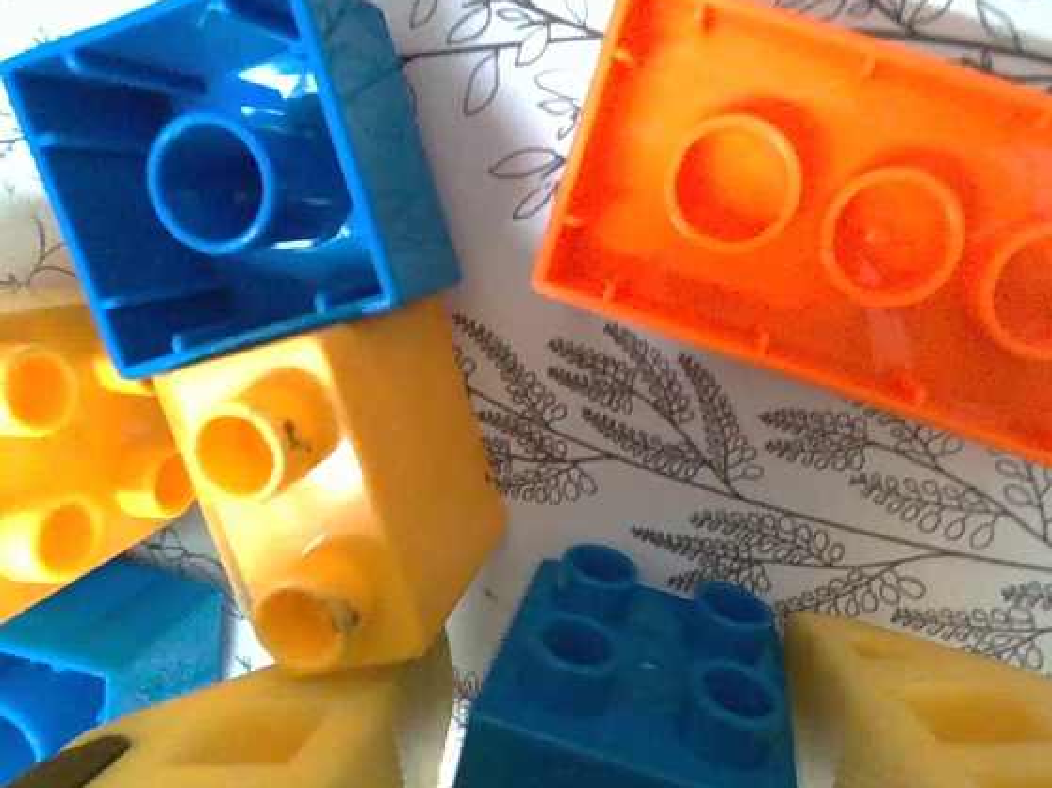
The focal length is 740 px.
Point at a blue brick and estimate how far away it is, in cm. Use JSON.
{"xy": [223, 134], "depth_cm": 7.3}
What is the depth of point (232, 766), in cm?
6.0
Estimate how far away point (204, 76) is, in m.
0.082
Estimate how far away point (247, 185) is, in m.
0.081
